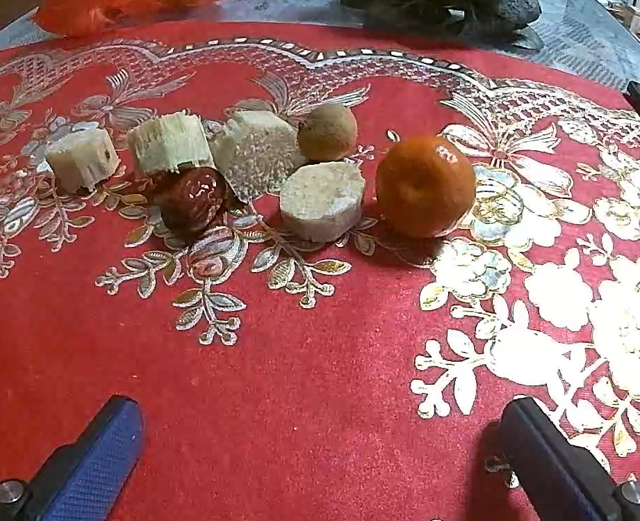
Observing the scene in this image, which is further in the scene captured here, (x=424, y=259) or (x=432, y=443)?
(x=424, y=259)

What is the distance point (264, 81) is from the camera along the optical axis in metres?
0.228

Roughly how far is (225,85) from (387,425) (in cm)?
20.0

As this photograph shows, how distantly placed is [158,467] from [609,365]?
0.483 ft

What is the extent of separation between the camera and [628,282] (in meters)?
0.140

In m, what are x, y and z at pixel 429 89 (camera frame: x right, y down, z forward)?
(0.062, -0.098, 0.224)

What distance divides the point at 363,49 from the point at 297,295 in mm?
195

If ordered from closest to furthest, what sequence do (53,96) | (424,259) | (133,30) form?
(424,259), (53,96), (133,30)

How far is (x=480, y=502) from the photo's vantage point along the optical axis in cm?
9.6

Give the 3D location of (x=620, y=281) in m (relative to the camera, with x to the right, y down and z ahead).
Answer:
(0.121, 0.007, 0.140)

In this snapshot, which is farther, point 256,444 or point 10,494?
point 256,444

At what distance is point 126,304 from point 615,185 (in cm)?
22.7

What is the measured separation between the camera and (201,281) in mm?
142

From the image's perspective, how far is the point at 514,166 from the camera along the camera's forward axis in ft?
0.595

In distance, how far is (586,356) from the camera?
0.399 feet

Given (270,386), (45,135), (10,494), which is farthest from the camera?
(45,135)

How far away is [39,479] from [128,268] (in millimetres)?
90

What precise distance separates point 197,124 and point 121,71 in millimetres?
148

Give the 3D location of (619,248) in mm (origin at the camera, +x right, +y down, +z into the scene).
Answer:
(129, -6, 151)

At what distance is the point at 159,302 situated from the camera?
0.137 metres

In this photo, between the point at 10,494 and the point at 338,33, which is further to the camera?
the point at 338,33

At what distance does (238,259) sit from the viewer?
0.484 feet

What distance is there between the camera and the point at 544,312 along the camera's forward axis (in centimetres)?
13.3
